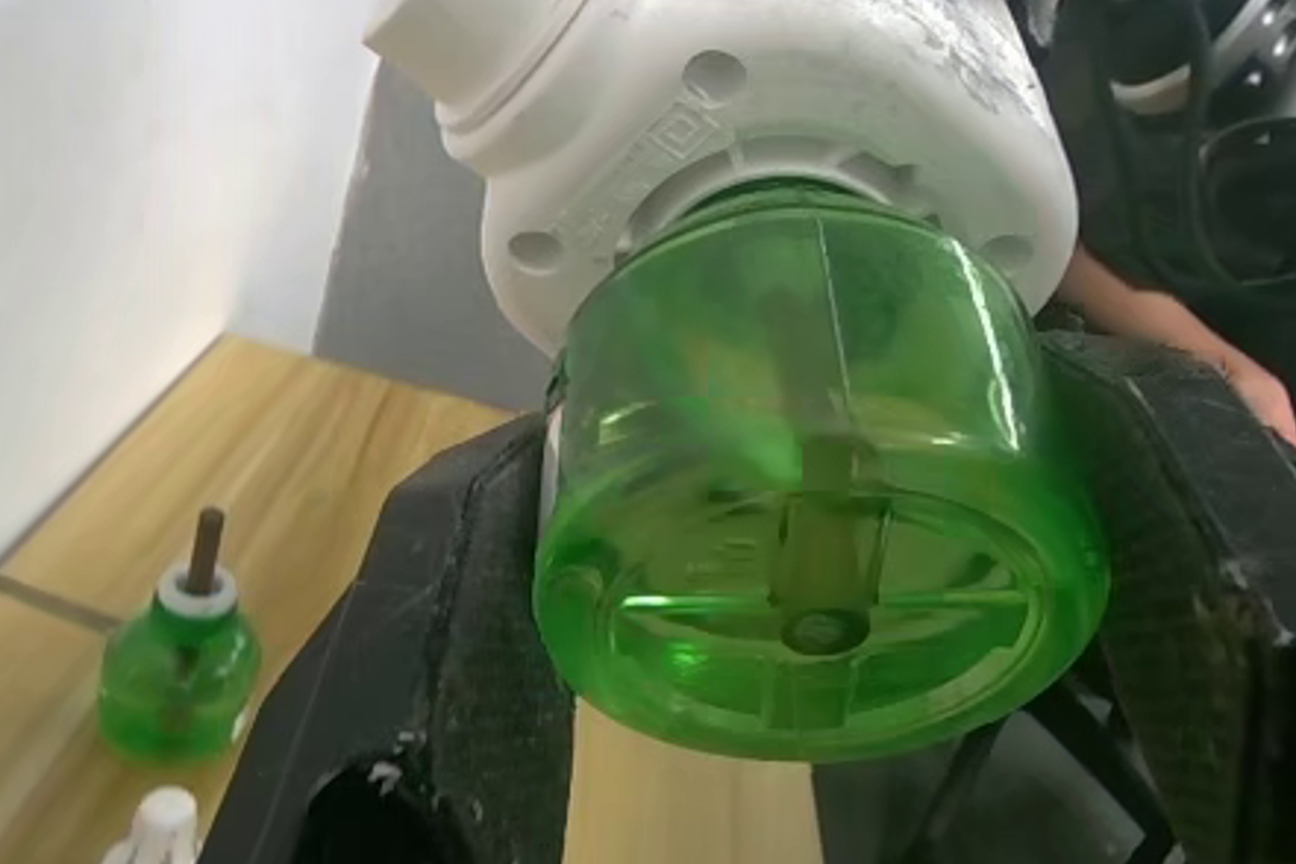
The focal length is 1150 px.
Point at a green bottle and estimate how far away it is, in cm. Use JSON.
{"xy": [821, 533], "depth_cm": 8.3}
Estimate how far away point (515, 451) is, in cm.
9.3
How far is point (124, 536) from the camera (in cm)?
42.5
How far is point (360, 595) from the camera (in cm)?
7.3
